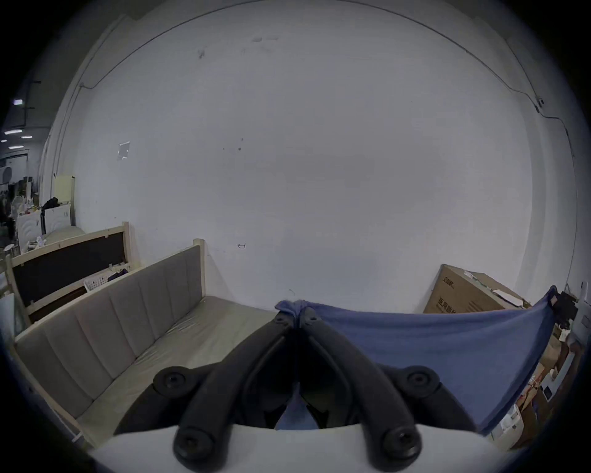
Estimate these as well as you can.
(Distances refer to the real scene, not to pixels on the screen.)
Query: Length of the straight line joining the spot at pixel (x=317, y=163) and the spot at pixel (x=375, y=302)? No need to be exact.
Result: 88cm
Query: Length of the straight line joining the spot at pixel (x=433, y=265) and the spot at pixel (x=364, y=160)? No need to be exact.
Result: 77cm
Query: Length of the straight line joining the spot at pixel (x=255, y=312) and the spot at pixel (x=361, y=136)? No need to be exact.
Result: 118cm
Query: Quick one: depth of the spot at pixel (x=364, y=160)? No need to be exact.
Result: 81cm
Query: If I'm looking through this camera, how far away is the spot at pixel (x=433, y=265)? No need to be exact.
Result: 87cm
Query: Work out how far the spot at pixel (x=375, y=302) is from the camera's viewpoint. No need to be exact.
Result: 96cm
